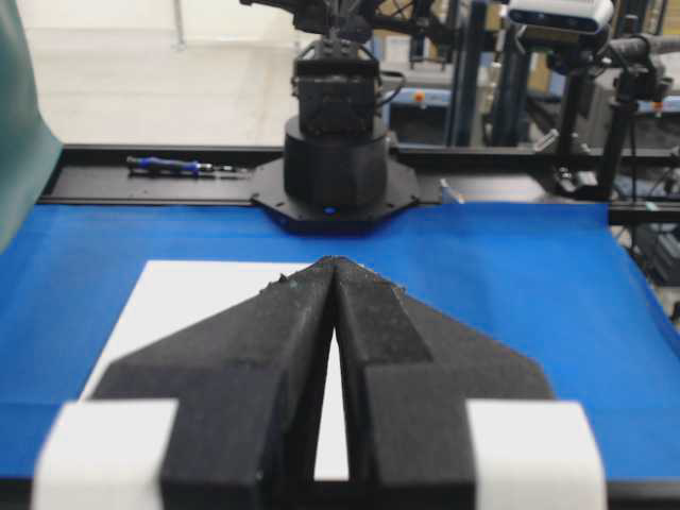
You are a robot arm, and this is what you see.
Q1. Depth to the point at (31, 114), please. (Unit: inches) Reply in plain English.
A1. The camera sees the point at (31, 114) at a depth of 33.5 inches.

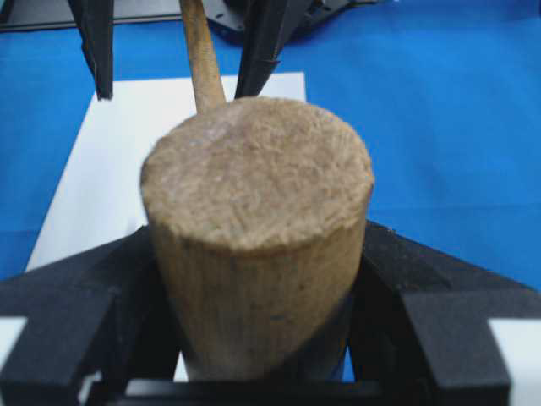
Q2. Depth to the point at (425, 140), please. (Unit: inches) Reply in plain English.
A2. The camera sees the point at (425, 140) at a depth of 19.4 inches.

